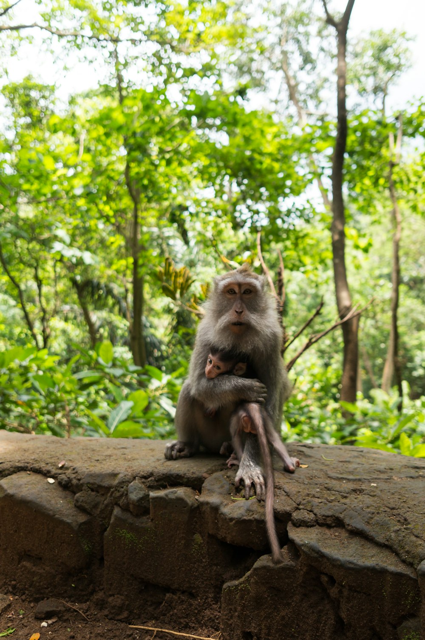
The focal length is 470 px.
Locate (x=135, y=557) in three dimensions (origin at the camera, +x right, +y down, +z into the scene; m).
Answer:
(-0.42, 1.29, 2.55)

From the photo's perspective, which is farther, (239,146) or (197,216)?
(197,216)

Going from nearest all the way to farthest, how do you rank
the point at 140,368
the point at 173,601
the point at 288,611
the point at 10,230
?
1. the point at 288,611
2. the point at 173,601
3. the point at 140,368
4. the point at 10,230

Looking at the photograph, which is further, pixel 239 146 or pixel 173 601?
pixel 239 146

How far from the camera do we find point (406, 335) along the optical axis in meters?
20.6

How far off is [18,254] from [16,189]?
2.56m

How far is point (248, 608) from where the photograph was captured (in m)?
2.13

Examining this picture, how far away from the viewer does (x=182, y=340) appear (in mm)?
11242

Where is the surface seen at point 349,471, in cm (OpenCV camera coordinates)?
(79, 87, 270)

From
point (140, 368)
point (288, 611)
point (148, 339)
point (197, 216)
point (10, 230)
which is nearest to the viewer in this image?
point (288, 611)

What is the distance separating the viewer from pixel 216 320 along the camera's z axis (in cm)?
306

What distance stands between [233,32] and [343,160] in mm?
2681

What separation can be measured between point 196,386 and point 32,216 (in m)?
7.99

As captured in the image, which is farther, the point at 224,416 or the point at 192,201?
the point at 192,201

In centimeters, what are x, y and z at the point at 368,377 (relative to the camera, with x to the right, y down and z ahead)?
(739, 274, 2231)

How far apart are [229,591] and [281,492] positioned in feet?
1.70

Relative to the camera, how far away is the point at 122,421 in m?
4.36

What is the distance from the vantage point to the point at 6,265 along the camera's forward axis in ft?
27.0

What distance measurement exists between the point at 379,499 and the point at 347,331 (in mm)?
3881

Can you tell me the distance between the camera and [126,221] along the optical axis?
31.0ft

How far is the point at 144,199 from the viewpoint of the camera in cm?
830

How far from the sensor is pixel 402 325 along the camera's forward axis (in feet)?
68.3

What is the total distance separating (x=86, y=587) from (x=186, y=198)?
8.37 meters
